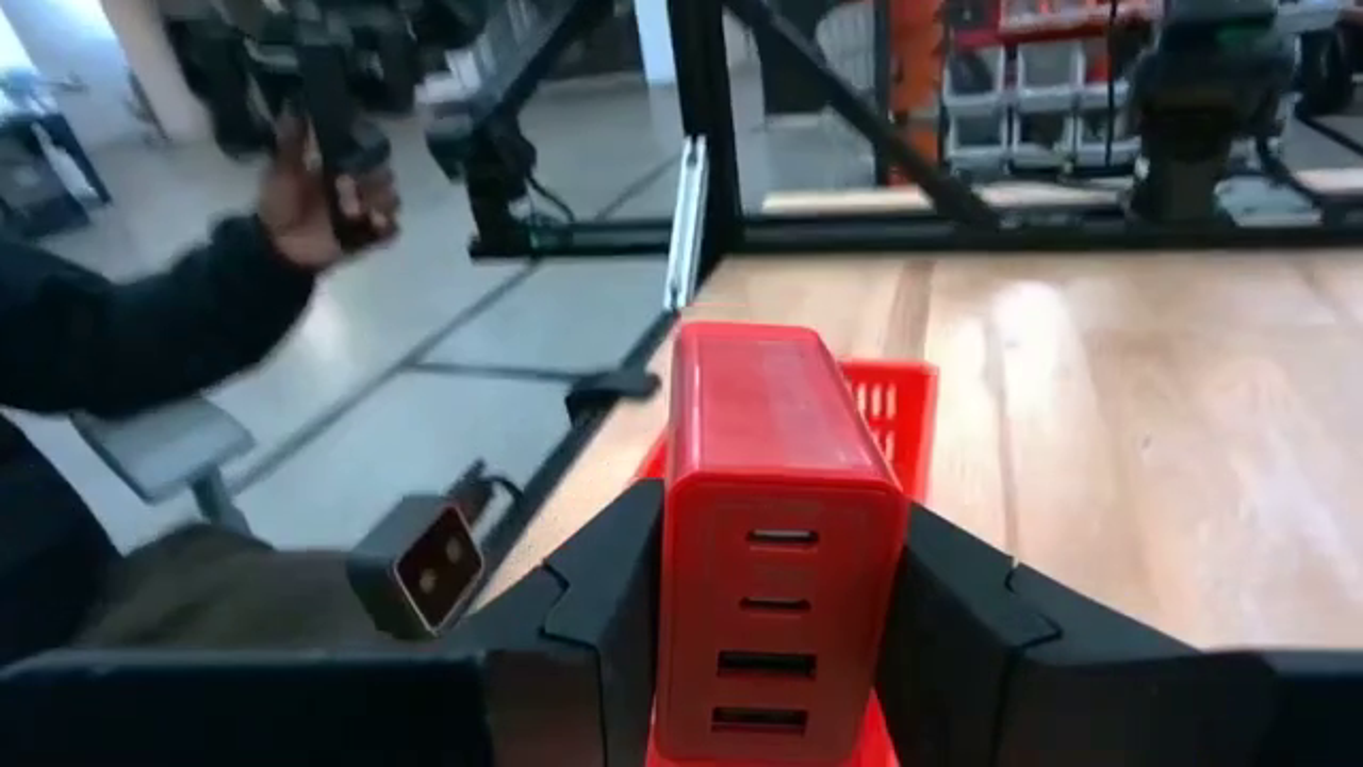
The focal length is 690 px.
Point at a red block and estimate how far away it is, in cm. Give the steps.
Pixel: (769, 557)
Edge pixels: (662, 542), (898, 555)
Apparent span = sqrt((898 - 662)^2 + (555 - 542)^2) = 236 px
Actual span ≈ 2.8 cm
Depth = focal length * actual span / apparent span = 690 * 2.8 / 236 = 8.2 cm
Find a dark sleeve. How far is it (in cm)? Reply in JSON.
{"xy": [128, 320], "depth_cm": 57.9}
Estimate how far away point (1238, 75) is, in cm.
44.8
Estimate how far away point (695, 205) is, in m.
0.57
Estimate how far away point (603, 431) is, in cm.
42.0
